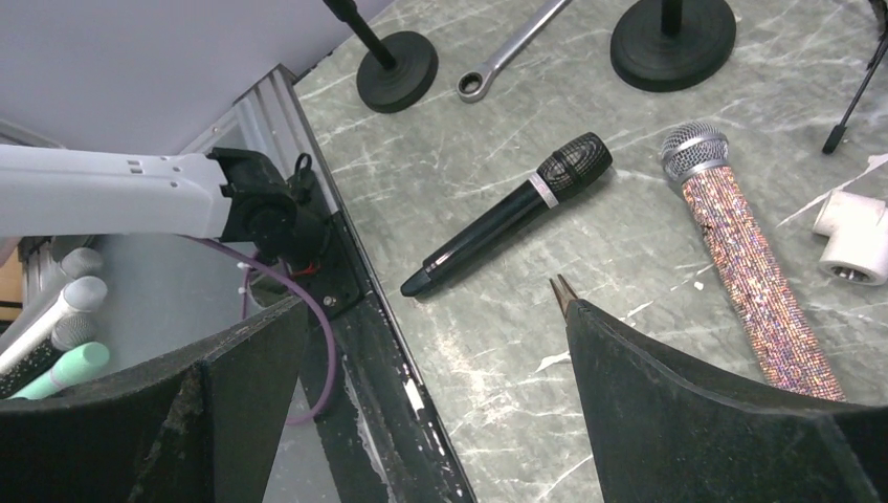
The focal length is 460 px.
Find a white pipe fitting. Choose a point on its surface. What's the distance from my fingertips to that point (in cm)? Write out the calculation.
Where the fingertips would meet: pixel (434, 306), depth ≈ 14.9 cm
White pipe fitting: pixel (853, 239), depth ≈ 31.3 cm
Ahead = object depth − fingertip depth = 31.3 − 14.9 = 16.4 cm
Right of the fingertips ≈ 28.6 cm
Down from the fingertips ≈ -2.6 cm
Straight-line distance = √(ahead² + right² + down²) = √(16.4² + 28.6² + (-2.6)²) = 33.1 cm
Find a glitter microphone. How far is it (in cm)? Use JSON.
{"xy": [749, 272], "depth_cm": 32.6}
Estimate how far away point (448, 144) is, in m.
0.51
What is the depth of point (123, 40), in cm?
54.7
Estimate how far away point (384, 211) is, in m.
0.52
